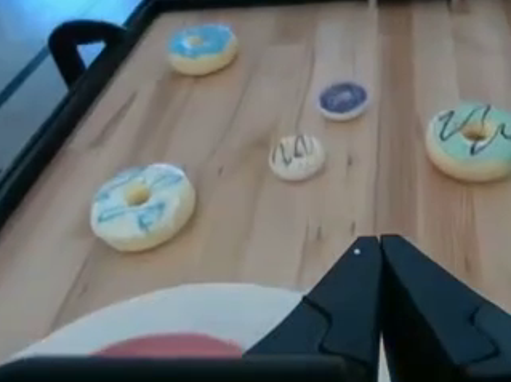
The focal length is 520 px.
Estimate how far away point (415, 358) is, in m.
0.076
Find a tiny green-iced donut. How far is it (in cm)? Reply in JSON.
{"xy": [476, 139], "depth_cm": 43.2}
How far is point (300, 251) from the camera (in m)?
0.395
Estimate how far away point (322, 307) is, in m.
0.073
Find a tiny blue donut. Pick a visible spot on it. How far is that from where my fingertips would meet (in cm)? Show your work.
Where the fingertips would meet: at (383, 262), depth ~ 11.0 cm
Tiny blue donut: at (201, 45), depth ~ 61.1 cm
Ahead = object depth - fingertip depth = 61.1 - 11.0 = 50.1 cm
Right of the fingertips ~ -16.8 cm
Down from the fingertips ~ -16.8 cm
Straight-line distance = sqrt(ahead**2 + right**2 + down**2) = sqrt(50.1**2 + (-16.8)**2 + (-16.8)**2) = 55.4 cm
